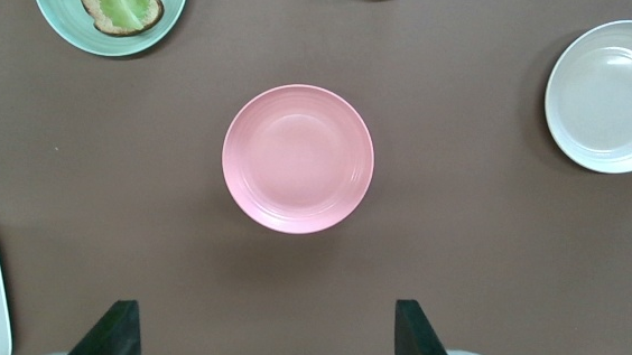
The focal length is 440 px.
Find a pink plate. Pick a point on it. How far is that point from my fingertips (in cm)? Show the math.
Where the fingertips would meet: pixel (268, 310), depth: about 16.4 cm
Pink plate: pixel (297, 158), depth: about 58.9 cm
Forward = object depth - fingertip depth = 58.9 - 16.4 = 42.5 cm
Right of the fingertips: about 1.2 cm
Down from the fingertips: about -4.5 cm
Total distance = sqrt(forward^2 + right^2 + down^2) = sqrt(42.5^2 + 1.2^2 + (-4.5)^2) = 42.8 cm
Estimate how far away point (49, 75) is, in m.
0.581
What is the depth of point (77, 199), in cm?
60.2
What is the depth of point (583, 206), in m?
0.593
